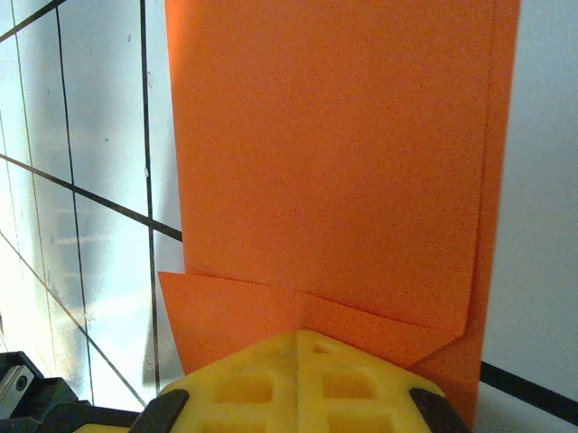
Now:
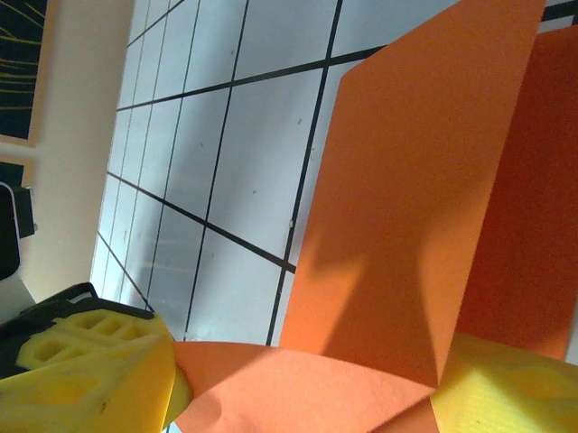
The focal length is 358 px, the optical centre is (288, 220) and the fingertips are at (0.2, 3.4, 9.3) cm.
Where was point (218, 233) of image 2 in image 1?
[86, 197]
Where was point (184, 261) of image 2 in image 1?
[65, 235]
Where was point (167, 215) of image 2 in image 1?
[39, 184]
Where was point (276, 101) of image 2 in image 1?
[103, 16]
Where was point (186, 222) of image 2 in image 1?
[57, 190]
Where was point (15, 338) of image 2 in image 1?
out of view
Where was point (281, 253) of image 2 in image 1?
[144, 209]
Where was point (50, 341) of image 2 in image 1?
out of view
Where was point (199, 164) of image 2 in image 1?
[51, 116]
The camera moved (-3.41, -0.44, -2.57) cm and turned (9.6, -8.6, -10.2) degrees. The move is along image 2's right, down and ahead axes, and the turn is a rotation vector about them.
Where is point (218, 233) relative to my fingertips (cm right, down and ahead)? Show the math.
Match in image 1: (86, 197)
Lens distortion: small
Without the rotation = (86, 197) rotated by (-9.6, 8.6, 10.2) degrees = (154, 228)
Parallax in x = 154 − 218 = -64 px
Pixels from centre = 154 − 288 = -134 px
Depth = (focal length × move right − pixels from centre × move ahead) / parallax = (358 × (-3.41) − (-134) × (-2.57)) / (-64) = (-1220.78 − 344.38) / (-64) = -1565.16 / (-64) = 24.5 cm
Right of the camera = (x − centre x) × depth / focal length = (218 − 288) × 24.5 / 358 = -4.8 cm
Down from the camera = (y − centre y) × depth / focal length = (233 − 220) × 24.5 / 358 = 0.9 cm
Offset = (right, down, depth) − fingertips = (-4.8, 0.9, 24.5) − (0.2, 3.4, 9.3) = (-5.0, -2.5, 15.2) cm
Between the fingers? no
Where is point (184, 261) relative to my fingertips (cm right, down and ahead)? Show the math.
Match in image 1: (65, 235)
Lens distortion: small
Without the rotation = (65, 235) rotated by (-9.6, 8.6, 10.2) degrees = (127, 259)
Parallax in x = 127 − 184 = -57 px
Pixels from centre = 127 − 288 = -161 px
Depth = (focal length × move right − pixels from centre × move ahead) / parallax = (358 × (-3.41) − (-161) × (-2.57)) / (-57) = (-1220.78 − 413.77) / (-57) = -1634.55 / (-57) = 28.7 cm
Right of the camera = (x − centre x) × depth / focal length = (184 − 288) × 28.7 / 358 = -8.3 cm
Down from the camera = (y − centre y) × depth / focal length = (261 − 220) × 28.7 / 358 = 3.3 cm
Offset = (right, down, depth) − fingertips = (-8.3, 3.3, 28.7) − (0.2, 3.4, 9.3) = (-8.5, -0.1, 19.4) cm
Between the fingers? no
